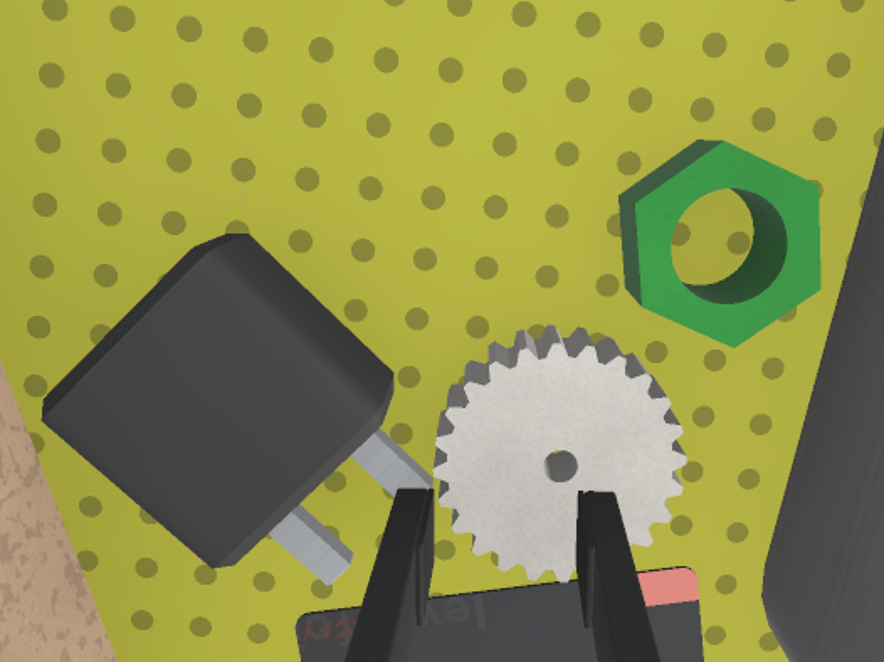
Find the offset of pixel [49, 325] from the fingertip point, expressed in the gripper frame. Round it. Don't use digits.
=> Left by nine centimetres, up by four centimetres, forward by one centimetre.
How far is the gear from the end effector fingertips? Round it. Don't use digits.
=> Two centimetres.
Can you tell how far the nut is from the camera? Round it. Don't use digits.
=> Fourteen centimetres.
need to line up on the nut, how much each way
Round it. Don't use digits.
=> Right by five centimetres, up by five centimetres.
With a tolerance of 1.9 centimetres, is the gripper pointed at pixel [305, 588]?
=> No.
In the wrist-mounted camera's frame, is an up or a down shift needed to point at the plug?
=> Up.
What two moves in the plane normal to the approach direction would put the TCP in line with pixel [308, 652]? Round it. Don't use digits.
=> Left by four centimetres, down by four centimetres.
